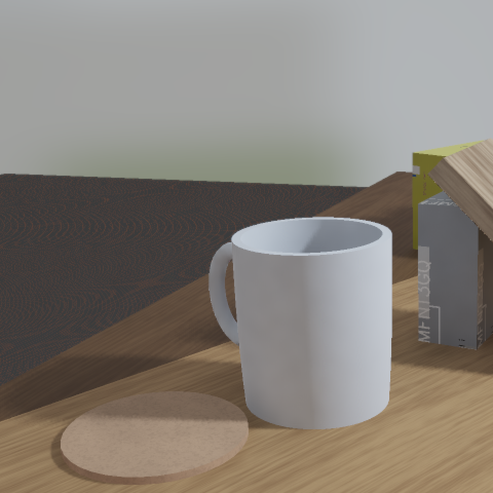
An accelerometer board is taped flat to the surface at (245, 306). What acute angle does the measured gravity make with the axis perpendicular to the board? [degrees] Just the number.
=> 89
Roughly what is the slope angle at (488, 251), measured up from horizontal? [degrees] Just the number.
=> 90
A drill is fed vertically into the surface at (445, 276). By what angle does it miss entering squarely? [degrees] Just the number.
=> 90
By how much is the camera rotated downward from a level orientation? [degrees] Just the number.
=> 14
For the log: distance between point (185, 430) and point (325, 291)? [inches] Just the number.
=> 4.1
